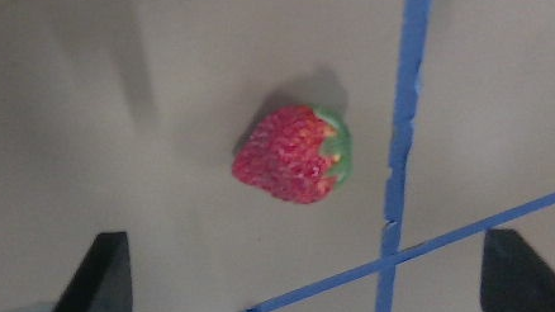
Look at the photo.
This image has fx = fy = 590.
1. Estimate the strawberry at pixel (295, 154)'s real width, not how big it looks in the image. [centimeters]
My estimate is 3.2 cm.
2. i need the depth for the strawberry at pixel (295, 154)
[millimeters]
Around 175 mm.
